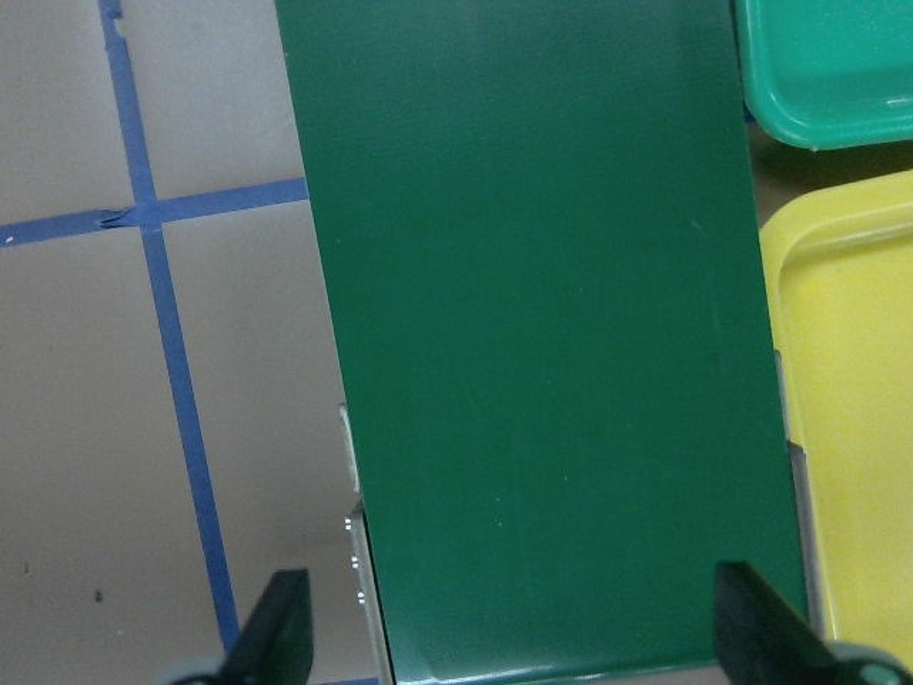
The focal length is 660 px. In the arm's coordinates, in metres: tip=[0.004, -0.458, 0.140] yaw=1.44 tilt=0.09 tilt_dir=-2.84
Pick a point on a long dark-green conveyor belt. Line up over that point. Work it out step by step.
Long dark-green conveyor belt: pixel (528, 164)
Where the gripper would land: (501, 497)
Offset right in the image: about 0.011 m
Offset up in the image: about 0.115 m
Image right, in the arm's axes = (cos(yaw), sin(yaw)) = (cos(1.44), sin(1.44)) = (0.130, 0.991)
Image up, in the arm's axes = (-sin(yaw), cos(yaw)) = (-0.991, 0.130)
Move = offset right * image right + offset up * image up = 0.011 * (0.130, 0.991) + 0.115 * (-0.991, 0.130) = (-0.113, 0.026) m
Target = tip + move = (0.004, -0.458) + (-0.113, 0.026) = (-0.109, -0.432) m
Distance to move = sqrt((-0.113)^2 + 0.026^2) = 0.116 m
Already lined up (within 0.02 m)? 0.116 >= 0.02, so no
